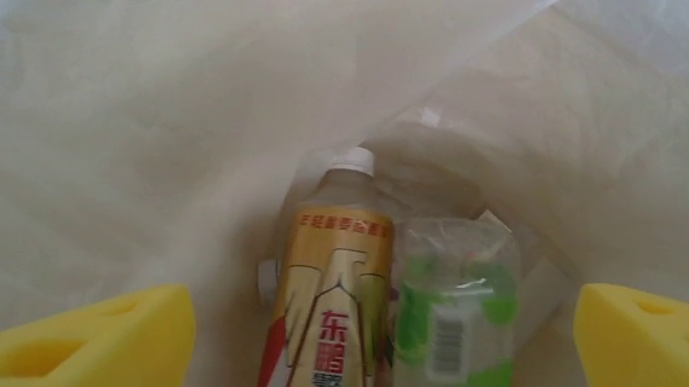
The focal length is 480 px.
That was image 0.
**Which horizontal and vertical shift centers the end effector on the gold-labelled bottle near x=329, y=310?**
It needs 2.8 cm left and 12.7 cm down.

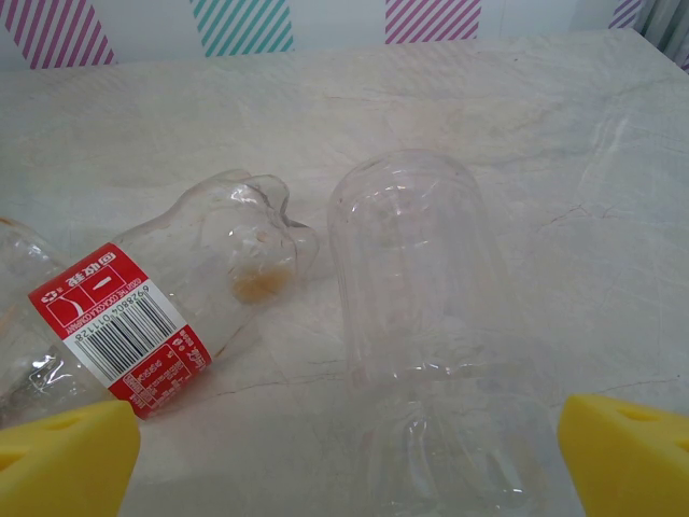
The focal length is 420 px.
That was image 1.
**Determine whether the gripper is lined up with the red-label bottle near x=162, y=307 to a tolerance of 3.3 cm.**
No

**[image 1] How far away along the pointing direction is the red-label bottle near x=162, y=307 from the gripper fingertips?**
Approx. 5.0 cm.

